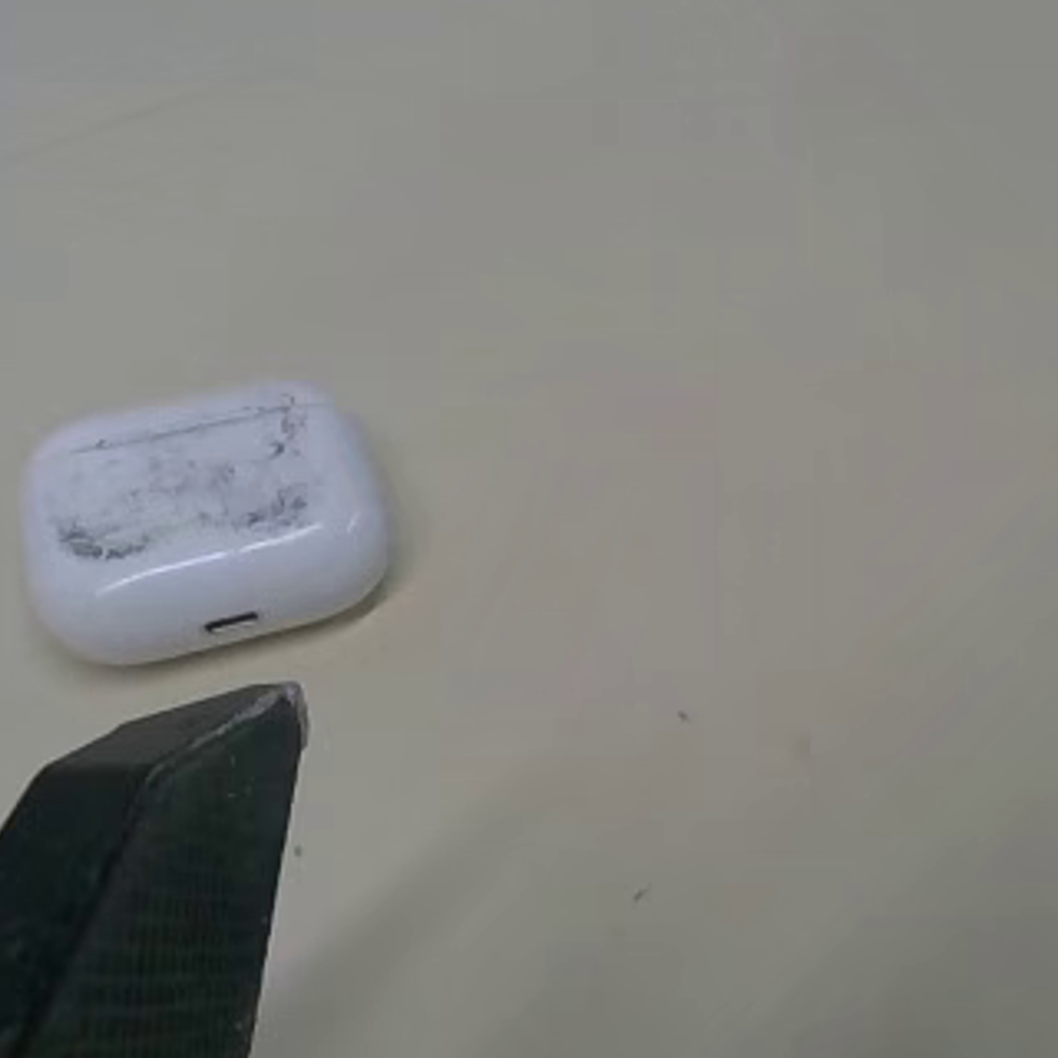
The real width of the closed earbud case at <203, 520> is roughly 2 in.
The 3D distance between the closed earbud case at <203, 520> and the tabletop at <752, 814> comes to 4 in.
